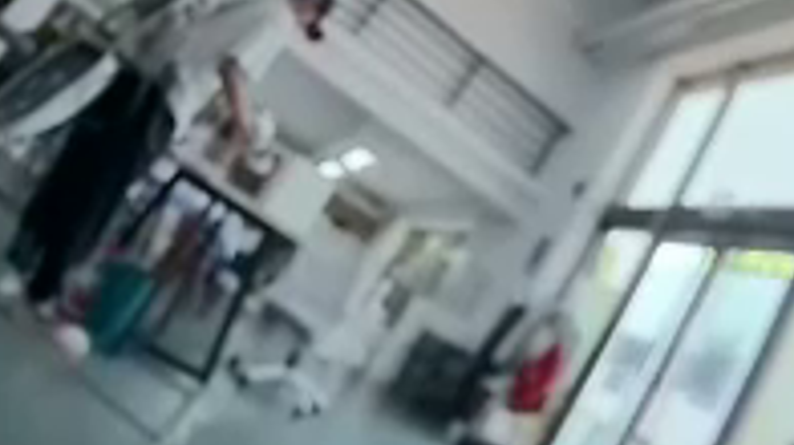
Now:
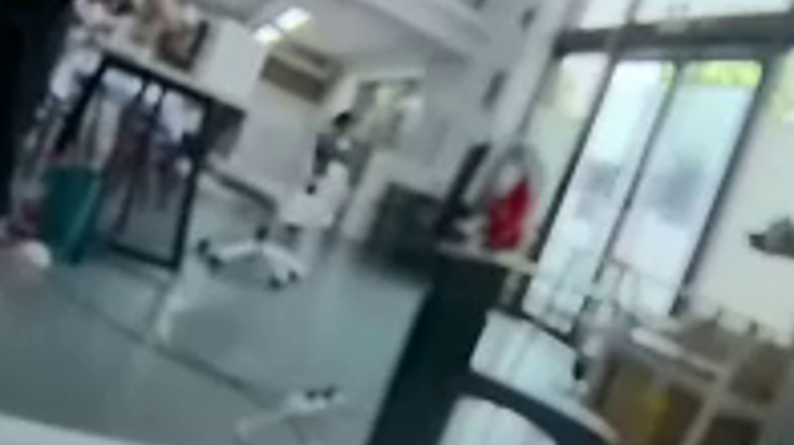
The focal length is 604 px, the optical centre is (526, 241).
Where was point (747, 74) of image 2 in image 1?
[785, 265]
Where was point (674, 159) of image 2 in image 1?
[706, 342]
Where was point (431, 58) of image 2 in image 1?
[482, 216]
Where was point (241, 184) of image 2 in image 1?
[282, 310]
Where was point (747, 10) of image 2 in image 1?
[790, 203]
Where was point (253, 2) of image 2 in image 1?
[323, 138]
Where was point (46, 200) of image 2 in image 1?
[97, 289]
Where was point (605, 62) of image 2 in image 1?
[648, 241]
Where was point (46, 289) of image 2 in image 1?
[79, 374]
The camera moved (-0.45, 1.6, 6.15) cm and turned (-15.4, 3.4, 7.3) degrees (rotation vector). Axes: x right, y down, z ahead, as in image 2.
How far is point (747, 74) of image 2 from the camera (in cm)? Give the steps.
Match in image 1: (785, 265)
Lens distortion: too large to triangulate
Estimated depth ≈ 382.7 cm
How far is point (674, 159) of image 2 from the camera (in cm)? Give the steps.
Match in image 1: (706, 342)
Lens distortion: small
Without the rotation = (706, 342) rotated by (15.4, -3.4, -7.3) degrees = (668, 158)
Parallax in x = 668 - 674 = -6 px, too small to triangulate
Estimated depth ≈ 410.8 cm
